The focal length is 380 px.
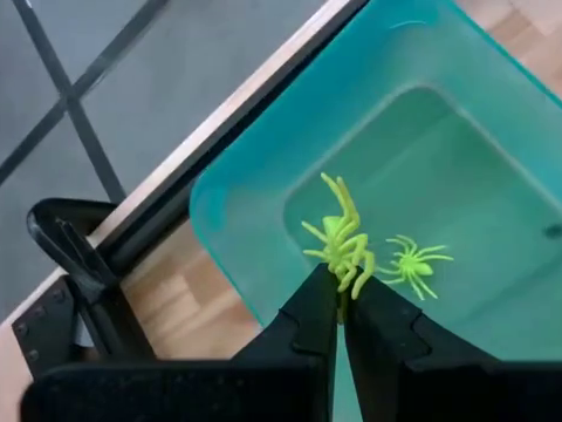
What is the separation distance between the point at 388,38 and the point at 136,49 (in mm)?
1418

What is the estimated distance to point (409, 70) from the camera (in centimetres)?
18.7

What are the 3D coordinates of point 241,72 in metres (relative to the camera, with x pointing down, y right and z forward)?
(-0.429, -0.119, 1.184)

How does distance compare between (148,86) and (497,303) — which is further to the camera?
(148,86)

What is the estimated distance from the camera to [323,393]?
0.123ft

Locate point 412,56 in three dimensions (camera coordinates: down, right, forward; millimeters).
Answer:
(-73, 63, 177)

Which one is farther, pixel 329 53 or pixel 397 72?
pixel 397 72

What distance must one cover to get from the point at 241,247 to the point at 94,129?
1.434 m

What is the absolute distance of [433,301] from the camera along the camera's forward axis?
0.584 ft

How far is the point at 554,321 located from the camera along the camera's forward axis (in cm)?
15.7

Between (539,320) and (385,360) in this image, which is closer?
(385,360)

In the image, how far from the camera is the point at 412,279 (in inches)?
7.10

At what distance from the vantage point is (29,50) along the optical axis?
1595 mm

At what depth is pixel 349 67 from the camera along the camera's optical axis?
153 millimetres

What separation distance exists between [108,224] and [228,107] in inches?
4.45

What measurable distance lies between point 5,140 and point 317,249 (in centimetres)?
186.5

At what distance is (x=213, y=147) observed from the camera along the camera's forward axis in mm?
216

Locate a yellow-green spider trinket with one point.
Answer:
(340,239)
